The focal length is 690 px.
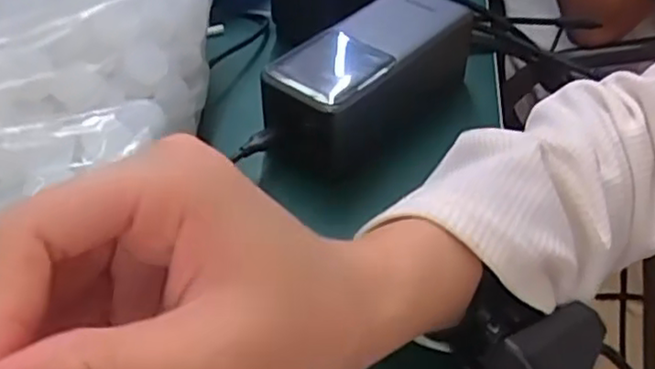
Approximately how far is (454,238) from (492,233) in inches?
0.55

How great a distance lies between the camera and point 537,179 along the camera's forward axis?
0.253 m

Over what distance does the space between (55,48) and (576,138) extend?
0.229 meters

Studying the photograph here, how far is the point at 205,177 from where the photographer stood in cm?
17.1

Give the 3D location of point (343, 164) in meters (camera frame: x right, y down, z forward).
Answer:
(0.009, -0.011, 0.355)

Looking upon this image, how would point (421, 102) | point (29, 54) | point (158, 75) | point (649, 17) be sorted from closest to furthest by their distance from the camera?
point (29, 54), point (158, 75), point (421, 102), point (649, 17)

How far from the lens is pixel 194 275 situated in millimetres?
170

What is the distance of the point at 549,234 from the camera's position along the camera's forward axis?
0.244 m

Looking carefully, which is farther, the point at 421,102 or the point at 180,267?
the point at 421,102

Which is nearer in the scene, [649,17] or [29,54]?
[29,54]

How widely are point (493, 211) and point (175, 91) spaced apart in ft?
0.571

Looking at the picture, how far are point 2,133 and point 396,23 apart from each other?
0.694ft

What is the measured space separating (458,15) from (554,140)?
12.6 cm

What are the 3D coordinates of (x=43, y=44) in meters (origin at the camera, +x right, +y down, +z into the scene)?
(-0.123, -0.061, 0.297)

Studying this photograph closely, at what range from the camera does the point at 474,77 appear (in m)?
0.435

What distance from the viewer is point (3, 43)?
28.2 cm

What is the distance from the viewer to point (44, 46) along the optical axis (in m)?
0.297

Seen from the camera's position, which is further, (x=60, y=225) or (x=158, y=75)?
(x=158, y=75)

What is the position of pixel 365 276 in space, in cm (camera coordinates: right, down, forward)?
(1.1, 2.7, 20.0)

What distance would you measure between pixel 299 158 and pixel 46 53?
0.129 metres

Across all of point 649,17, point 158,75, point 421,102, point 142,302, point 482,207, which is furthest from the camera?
point 649,17

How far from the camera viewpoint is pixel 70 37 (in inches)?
11.93

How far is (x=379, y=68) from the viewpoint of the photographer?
35.3 centimetres
